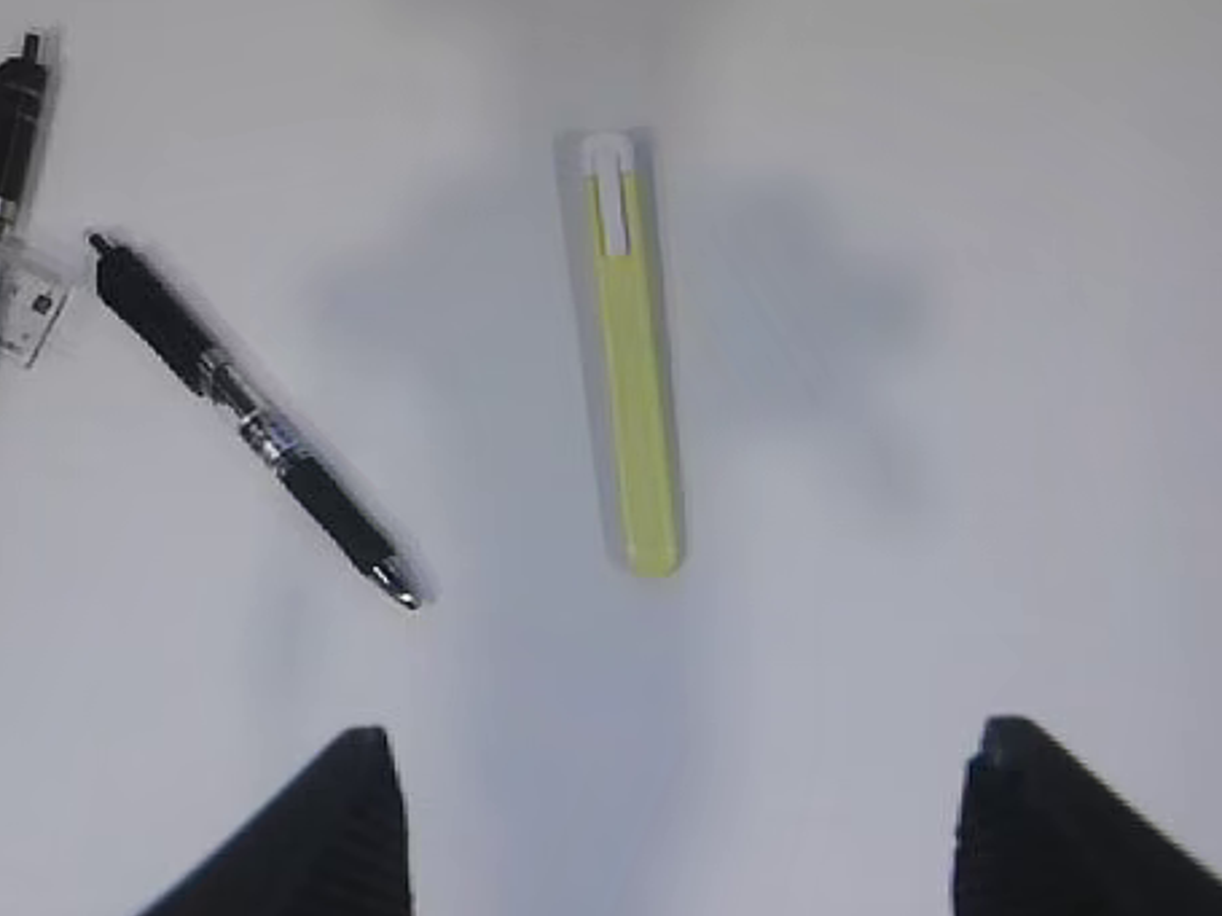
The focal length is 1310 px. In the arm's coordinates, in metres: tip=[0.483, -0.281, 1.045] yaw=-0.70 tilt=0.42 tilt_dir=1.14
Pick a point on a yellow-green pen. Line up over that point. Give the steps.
Yellow-green pen: pixel (629, 307)
Going straight down, the gripper lands at: (759, 550)
Error right in the picture ≈ -0.037 m
Error up in the picture ≈ 0.070 m
Picture right, in the arm's axes = (cos(yaw), sin(yaw)) = (cos(-0.70), sin(-0.70)) = (0.765, -0.644)
Picture up, in the arm's axes = (-sin(yaw), cos(yaw)) = (0.644, 0.765)
Move = error right · picture right + error up · picture up = -0.037 · (0.765, -0.644) + 0.070 · (0.644, 0.765) = (0.017, 0.077) m
New position = tip + move = (0.483, -0.281) + (0.017, 0.077) = (0.500, -0.204) m
Length of the move = √(0.017² + 0.077²) = 0.079 m
Lined up already (within 0.02 m)? 0.079 ≥ 0.02, so no
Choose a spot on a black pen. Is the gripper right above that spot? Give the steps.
Black pen: pixel (127, 286)
Going straight down, the gripper lands at: (759, 550)
Error right in the picture ≈ -0.186 m
Error up in the picture ≈ 0.078 m
Picture right, in the arm's axes = (cos(yaw), sin(yaw)) = (cos(-0.70), sin(-0.70)) = (0.765, -0.644)
Picture up, in the arm's axes = (-sin(yaw), cos(yaw)) = (0.644, 0.765)
Move = error right · picture right + error up · picture up = -0.186 · (0.765, -0.644) + 0.078 · (0.644, 0.765) = (-0.092, 0.179) m
New position = tip + move = (0.483, -0.281) + (-0.092, 0.179) = (0.391, -0.102) m
Length of the move = √((-0.092)² + 0.179²) = 0.201 m
Lined up (within 0.02 m)? 0.201 ≥ 0.02, so no
